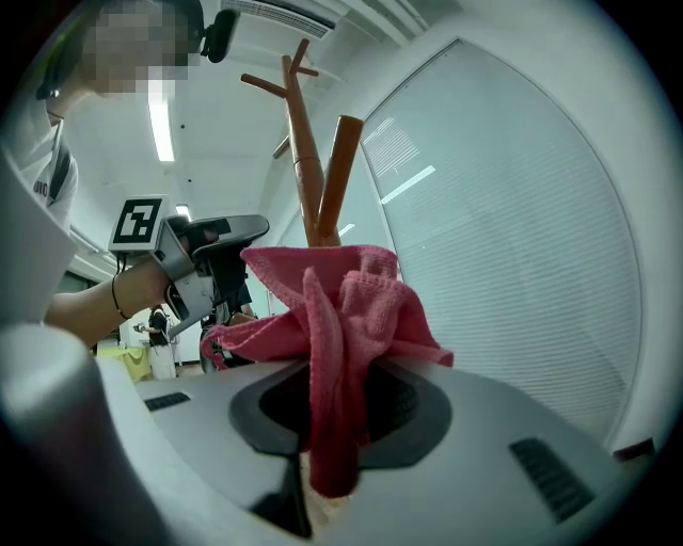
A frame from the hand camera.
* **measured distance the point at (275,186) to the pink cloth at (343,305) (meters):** 3.07
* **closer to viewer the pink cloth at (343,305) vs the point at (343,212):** pink cloth at (343,305)
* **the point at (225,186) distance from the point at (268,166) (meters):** 0.86
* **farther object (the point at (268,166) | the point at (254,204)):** point at (254,204)
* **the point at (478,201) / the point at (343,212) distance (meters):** 0.91
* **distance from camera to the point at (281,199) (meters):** 2.45
